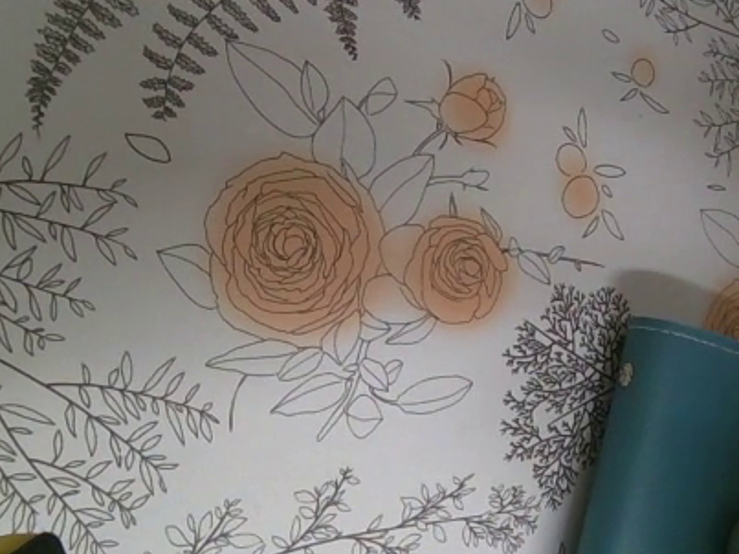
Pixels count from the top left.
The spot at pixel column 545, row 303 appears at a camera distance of 7 inches.
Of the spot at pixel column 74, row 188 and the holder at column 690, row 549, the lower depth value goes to the spot at pixel column 74, row 188.
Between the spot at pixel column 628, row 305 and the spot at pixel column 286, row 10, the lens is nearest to the spot at pixel column 286, row 10.
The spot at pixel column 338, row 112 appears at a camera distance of 6 inches.
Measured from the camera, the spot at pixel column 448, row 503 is 7 inches away.
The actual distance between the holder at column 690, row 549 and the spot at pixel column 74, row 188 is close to 7 inches.
